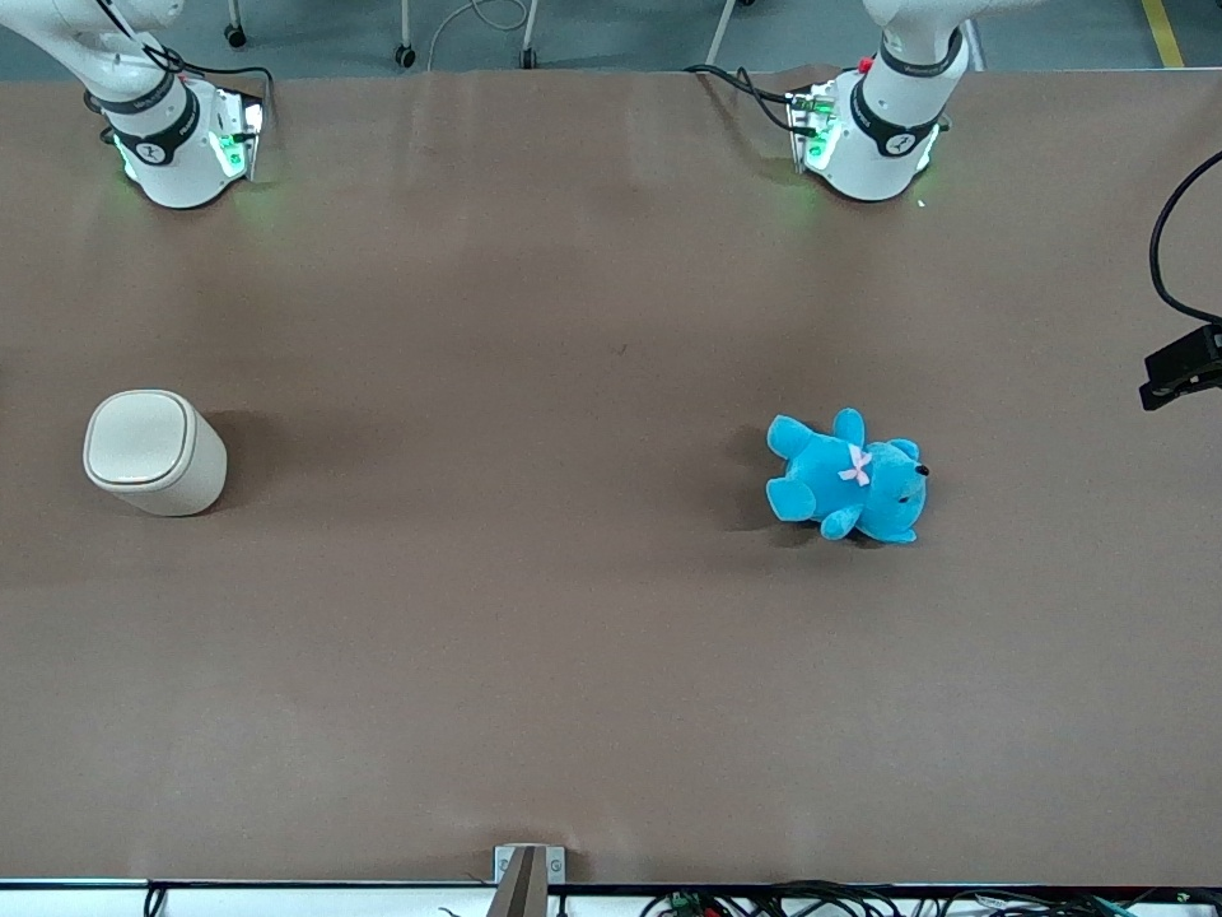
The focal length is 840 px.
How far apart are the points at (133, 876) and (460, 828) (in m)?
0.380
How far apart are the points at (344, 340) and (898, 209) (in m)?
0.849
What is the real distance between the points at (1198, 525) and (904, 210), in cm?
57.6
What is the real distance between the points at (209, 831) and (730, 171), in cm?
116.3
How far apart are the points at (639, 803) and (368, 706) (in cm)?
34.3
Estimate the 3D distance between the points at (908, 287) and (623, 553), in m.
0.586
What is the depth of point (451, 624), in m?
1.062
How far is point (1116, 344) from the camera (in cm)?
118.3
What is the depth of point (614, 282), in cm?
123.6
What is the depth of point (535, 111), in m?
1.335
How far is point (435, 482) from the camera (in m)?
1.130
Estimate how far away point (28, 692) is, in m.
1.044
